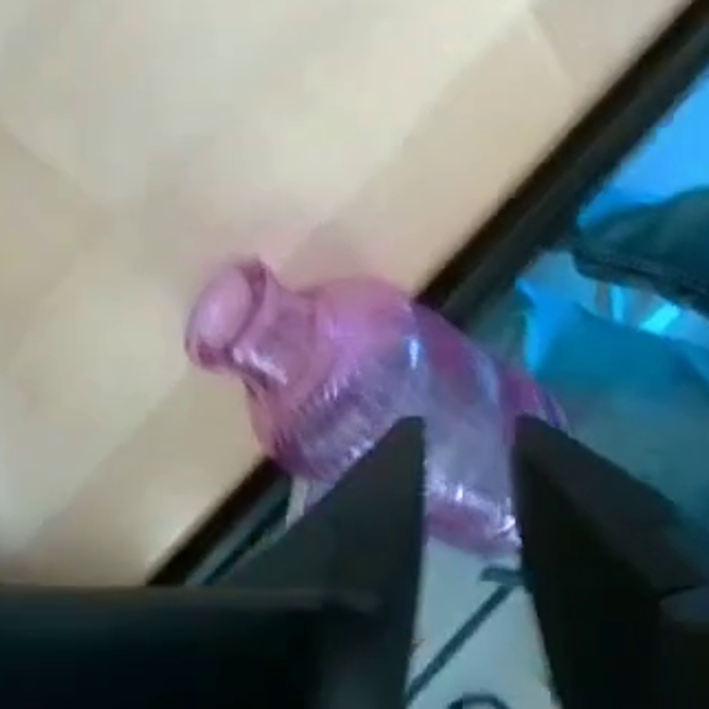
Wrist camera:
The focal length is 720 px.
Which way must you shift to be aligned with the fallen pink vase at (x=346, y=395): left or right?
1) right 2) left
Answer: 2)
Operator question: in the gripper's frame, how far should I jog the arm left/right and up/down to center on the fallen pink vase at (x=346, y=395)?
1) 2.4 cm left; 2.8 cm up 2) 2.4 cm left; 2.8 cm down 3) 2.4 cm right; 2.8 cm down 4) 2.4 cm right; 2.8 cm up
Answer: 2)
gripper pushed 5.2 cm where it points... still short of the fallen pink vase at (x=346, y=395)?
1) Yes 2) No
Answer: 1)
